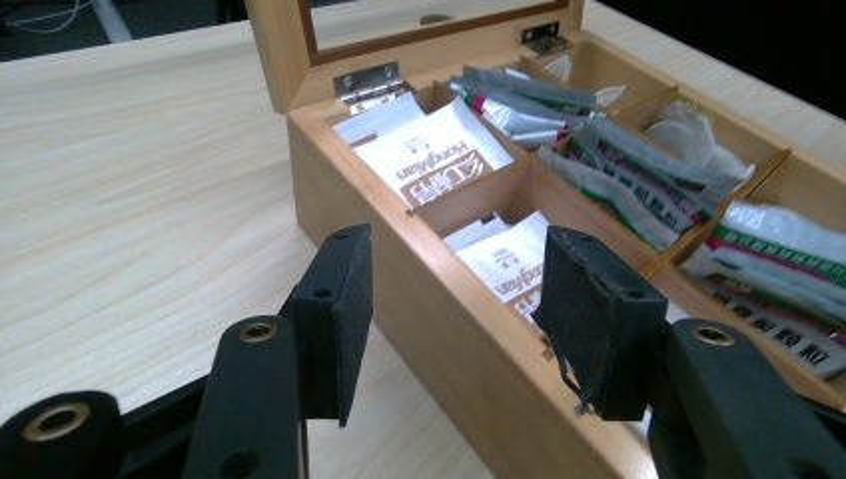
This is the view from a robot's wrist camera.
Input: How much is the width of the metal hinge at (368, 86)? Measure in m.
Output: 0.018 m
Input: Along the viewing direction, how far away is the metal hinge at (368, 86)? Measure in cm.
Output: 21.5 cm
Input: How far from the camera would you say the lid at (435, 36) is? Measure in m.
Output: 0.233 m
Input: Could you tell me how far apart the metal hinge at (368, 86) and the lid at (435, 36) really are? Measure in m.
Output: 0.051 m
